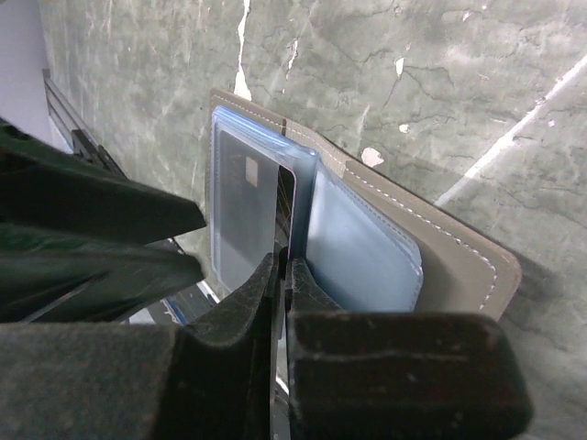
For point column 243, row 257 versus point column 271, row 75, closer to the camera is point column 271, row 75.
Between point column 176, row 92 and point column 192, row 409, the more distant from the lens is point column 176, row 92.
The distance of point column 443, row 102 from point column 289, row 93 is about 2.6 inches.
